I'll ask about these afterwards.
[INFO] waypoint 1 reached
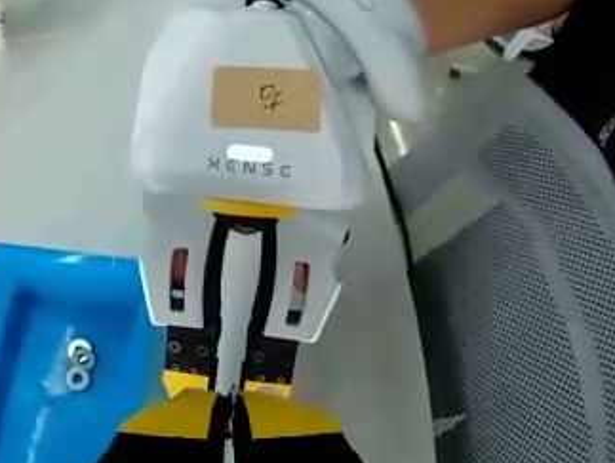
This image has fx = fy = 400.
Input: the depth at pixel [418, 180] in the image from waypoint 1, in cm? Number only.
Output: 37.3
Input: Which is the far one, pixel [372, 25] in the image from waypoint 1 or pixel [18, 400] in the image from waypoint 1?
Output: pixel [18, 400] in the image from waypoint 1
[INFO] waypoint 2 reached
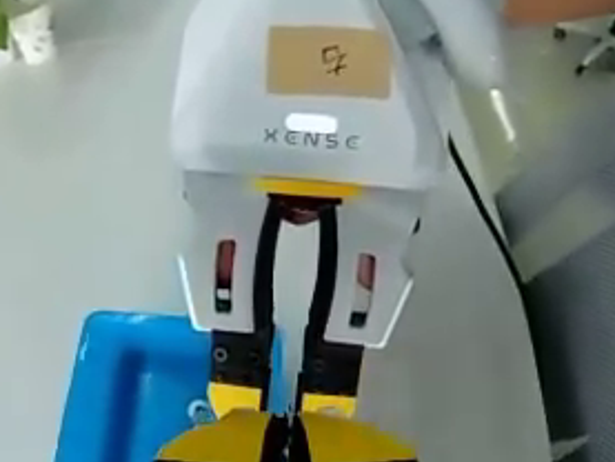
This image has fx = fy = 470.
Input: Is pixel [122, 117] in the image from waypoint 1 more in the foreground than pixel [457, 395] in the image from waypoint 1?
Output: no
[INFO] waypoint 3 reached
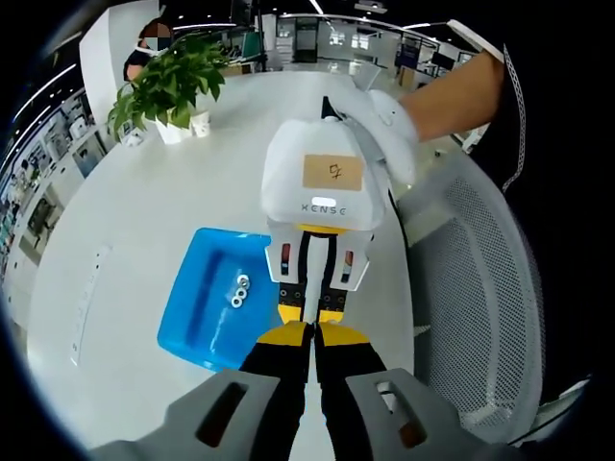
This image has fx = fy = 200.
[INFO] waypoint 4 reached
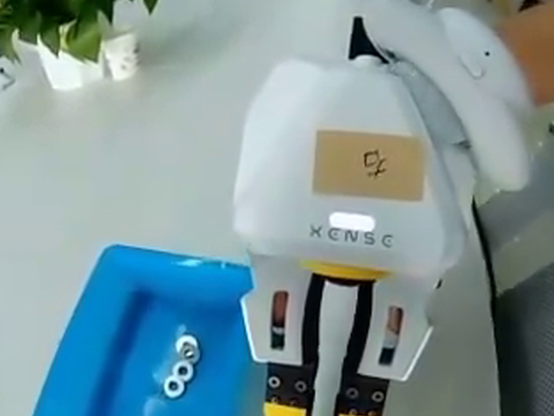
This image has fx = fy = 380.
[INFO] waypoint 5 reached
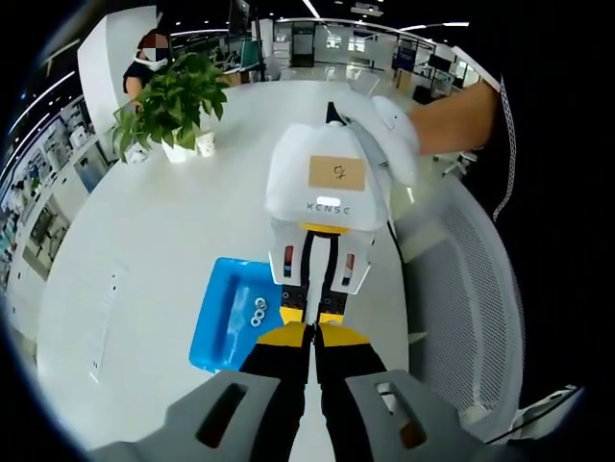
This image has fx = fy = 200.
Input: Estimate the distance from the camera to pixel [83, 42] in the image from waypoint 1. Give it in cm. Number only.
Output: 44.4
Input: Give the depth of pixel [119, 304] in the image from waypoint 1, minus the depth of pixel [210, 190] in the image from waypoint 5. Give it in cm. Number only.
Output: -21.2
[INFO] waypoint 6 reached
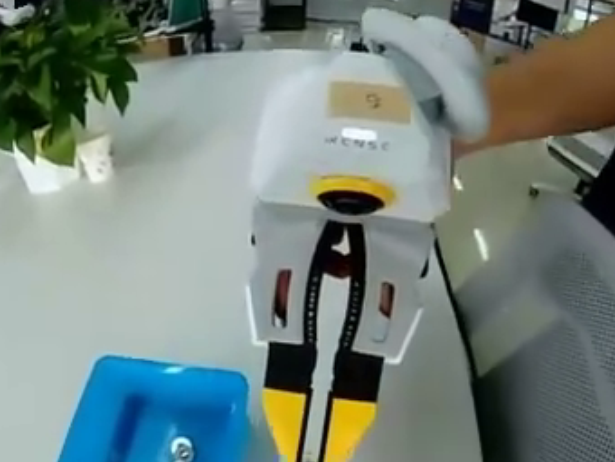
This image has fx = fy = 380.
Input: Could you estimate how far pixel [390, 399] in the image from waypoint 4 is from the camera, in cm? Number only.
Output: 22.2
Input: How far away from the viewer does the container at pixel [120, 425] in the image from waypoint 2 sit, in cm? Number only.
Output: 27.0
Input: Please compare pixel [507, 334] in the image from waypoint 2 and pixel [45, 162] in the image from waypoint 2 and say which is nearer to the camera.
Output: pixel [507, 334] in the image from waypoint 2
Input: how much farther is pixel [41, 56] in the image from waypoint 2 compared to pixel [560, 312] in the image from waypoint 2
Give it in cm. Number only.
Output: 16.6
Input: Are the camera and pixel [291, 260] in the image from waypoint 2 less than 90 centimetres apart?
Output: yes
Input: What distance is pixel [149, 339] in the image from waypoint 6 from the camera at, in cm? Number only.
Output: 32.6
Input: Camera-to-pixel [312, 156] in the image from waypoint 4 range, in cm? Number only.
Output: 8.5
